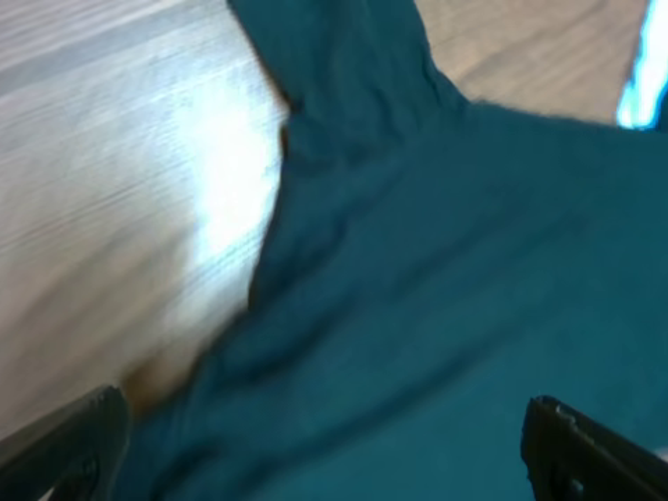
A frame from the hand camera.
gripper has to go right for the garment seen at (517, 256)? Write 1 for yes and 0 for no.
1
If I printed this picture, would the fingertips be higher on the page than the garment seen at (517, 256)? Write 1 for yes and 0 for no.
0.
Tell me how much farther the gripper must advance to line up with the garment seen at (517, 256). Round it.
Counting only the direction the gripper points, the garment seen at (517, 256) is ahead of the jaw tips by 8 in.
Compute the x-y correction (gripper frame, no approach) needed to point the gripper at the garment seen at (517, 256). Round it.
To center the garment seen at (517, 256) on the tool axis, the gripper moves 5 in to the right and 3 in down.
